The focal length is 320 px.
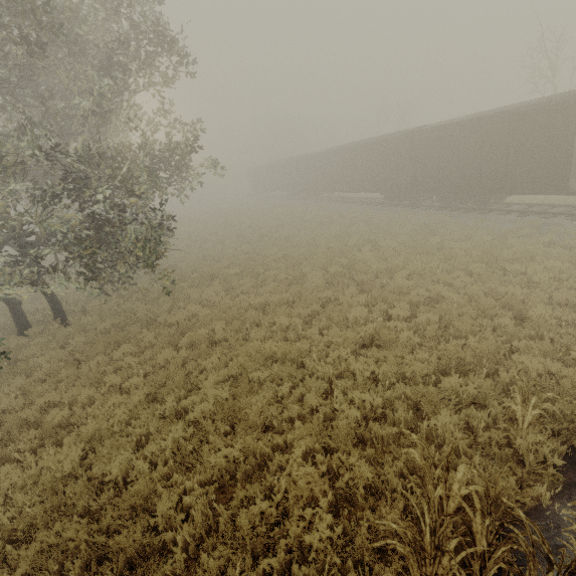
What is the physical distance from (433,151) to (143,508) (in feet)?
67.4

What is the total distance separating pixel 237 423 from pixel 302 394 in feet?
5.11

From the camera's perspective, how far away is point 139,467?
5605mm

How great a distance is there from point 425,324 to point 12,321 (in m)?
16.4

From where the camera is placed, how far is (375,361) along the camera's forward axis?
7.63 meters

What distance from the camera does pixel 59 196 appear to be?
9.20 metres

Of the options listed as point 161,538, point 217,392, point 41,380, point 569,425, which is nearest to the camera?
point 161,538

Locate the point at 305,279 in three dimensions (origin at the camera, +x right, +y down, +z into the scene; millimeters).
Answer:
(714, -345, 13614)

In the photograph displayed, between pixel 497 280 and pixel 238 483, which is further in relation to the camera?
pixel 497 280

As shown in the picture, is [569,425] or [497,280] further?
[497,280]

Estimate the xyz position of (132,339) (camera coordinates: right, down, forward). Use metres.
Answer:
(-4.75, 1.56, 9.77)

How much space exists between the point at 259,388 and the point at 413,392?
10.6 ft

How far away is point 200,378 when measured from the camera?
26.3 ft

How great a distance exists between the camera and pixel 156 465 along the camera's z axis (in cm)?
598

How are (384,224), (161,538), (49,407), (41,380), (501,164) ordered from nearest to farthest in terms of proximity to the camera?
(161,538) → (49,407) → (41,380) → (501,164) → (384,224)

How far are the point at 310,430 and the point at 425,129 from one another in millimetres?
18905

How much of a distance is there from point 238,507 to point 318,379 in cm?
320

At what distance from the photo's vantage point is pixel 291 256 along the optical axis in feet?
53.2

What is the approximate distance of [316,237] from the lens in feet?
66.1

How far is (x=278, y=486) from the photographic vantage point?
495cm

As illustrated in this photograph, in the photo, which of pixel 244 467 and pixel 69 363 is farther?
pixel 69 363

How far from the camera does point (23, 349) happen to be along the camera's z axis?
11298mm

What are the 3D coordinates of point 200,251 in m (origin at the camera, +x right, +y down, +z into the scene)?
(-5.94, -2.46, 21.73)
